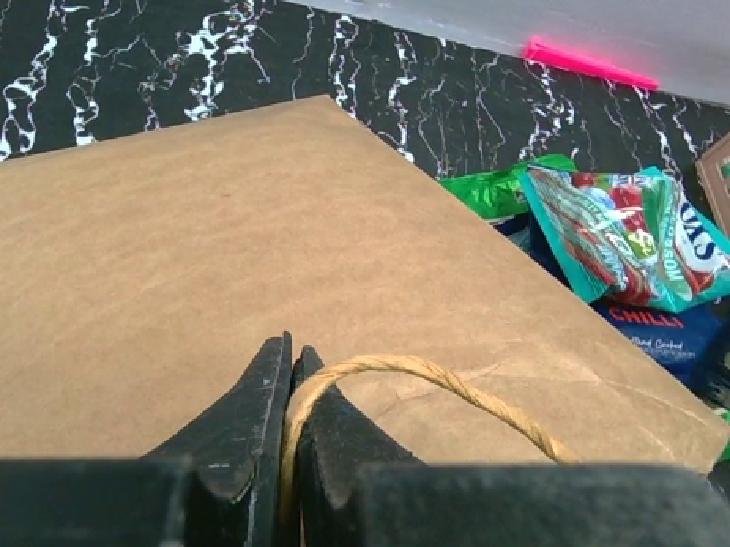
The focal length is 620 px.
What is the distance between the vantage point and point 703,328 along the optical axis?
46.8cm

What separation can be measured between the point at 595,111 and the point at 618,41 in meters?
0.089

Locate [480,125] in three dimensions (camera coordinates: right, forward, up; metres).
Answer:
(0.108, 0.603, 0.141)

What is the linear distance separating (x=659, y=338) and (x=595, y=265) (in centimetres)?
7.0

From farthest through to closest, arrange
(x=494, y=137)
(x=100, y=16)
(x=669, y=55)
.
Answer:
(x=669, y=55) > (x=494, y=137) > (x=100, y=16)

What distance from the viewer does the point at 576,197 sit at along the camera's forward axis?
0.472 meters

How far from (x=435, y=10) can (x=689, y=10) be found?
257 mm

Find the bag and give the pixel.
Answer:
[201, 260]

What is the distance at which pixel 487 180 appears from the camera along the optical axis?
54.9 centimetres

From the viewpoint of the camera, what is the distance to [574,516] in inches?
1.28

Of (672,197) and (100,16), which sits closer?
(672,197)

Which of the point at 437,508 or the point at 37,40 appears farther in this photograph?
the point at 37,40

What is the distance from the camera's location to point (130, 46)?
0.522 m

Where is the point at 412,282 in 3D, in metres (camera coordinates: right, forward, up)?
(0.019, 0.253, -0.004)

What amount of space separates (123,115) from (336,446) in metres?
0.467

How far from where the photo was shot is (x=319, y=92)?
1.840 ft

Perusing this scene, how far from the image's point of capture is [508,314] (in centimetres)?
24.4

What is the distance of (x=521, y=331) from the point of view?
0.236 metres
